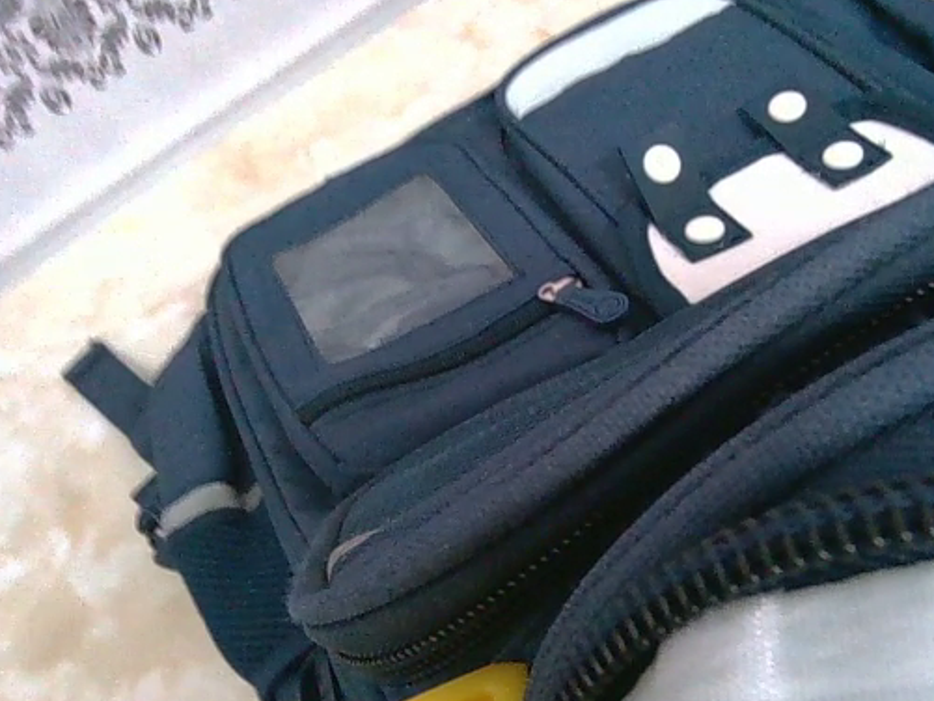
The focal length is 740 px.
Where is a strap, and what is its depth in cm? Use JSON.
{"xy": [105, 379], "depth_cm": 37.0}
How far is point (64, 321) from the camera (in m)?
0.394
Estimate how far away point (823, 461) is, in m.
0.067
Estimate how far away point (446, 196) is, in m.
0.303
